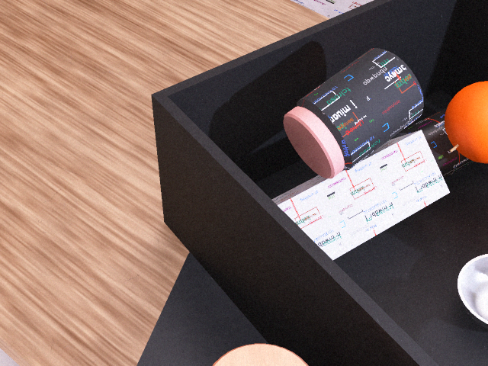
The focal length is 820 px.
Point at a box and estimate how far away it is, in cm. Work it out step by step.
Pixel: (366, 195)
Edges: (349, 170), (381, 231)
Size in pixels = √((381 - 349)² + (231 - 170)²) = 69 px
Actual size ≈ 6.5 cm
Depth = focal length × actual size / size in pixels = 820 × 6.5 / 69 = 77.2 cm
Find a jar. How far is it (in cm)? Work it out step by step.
Pixel: (354, 112)
Edges: (298, 154), (410, 70)
Size in pixels = √((410 - 298)² + (154 - 70)²) = 140 px
Actual size ≈ 12.8 cm
Depth = focal length × actual size / size in pixels = 820 × 12.8 / 140 = 75.0 cm
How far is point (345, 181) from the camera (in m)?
0.76
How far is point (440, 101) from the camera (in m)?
0.99
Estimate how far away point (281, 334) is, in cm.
71.3
